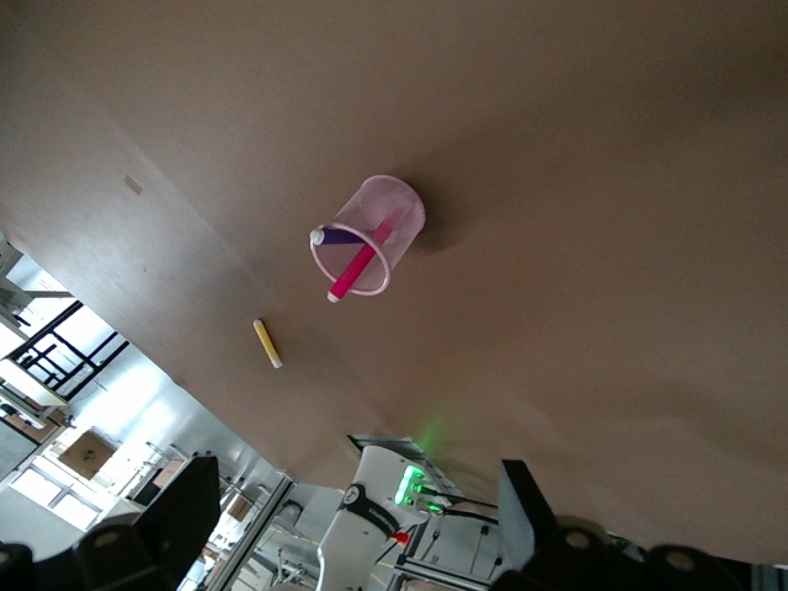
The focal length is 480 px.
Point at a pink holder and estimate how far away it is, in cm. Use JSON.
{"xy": [384, 214], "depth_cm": 46.6}
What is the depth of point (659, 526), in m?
0.72
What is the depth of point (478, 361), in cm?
64.2
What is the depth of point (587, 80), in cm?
35.0
